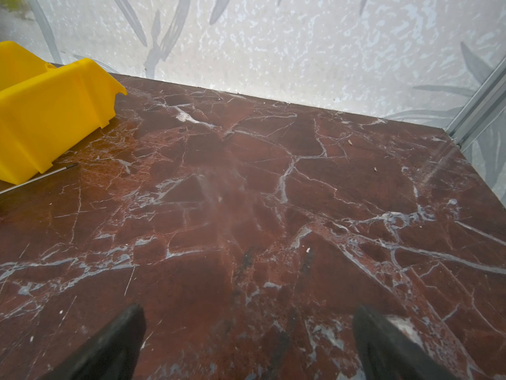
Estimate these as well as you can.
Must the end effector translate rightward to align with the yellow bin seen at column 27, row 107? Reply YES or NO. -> NO
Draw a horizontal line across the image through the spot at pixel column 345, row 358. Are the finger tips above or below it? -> In the image, the finger tips are above the spot at pixel column 345, row 358.
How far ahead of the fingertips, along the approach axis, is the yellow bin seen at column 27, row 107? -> About 156 millimetres along the axis.
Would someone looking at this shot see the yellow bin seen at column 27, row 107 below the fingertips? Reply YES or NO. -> NO.
